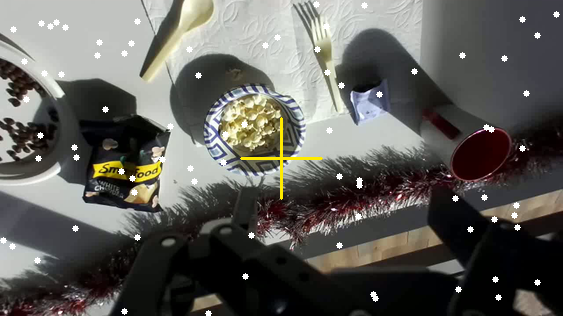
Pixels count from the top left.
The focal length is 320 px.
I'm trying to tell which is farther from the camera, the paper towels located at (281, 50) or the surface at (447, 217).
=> the paper towels located at (281, 50)
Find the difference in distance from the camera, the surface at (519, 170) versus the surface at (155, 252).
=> 525 millimeters
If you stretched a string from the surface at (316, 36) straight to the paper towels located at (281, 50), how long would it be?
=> 52 millimeters
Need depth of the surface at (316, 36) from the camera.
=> 444 millimeters
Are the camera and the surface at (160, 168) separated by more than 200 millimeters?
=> yes
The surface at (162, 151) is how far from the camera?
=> 456 millimeters
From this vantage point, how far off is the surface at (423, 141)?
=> 569 millimeters
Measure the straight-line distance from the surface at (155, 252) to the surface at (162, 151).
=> 380 millimeters
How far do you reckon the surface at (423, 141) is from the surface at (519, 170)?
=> 224 millimeters
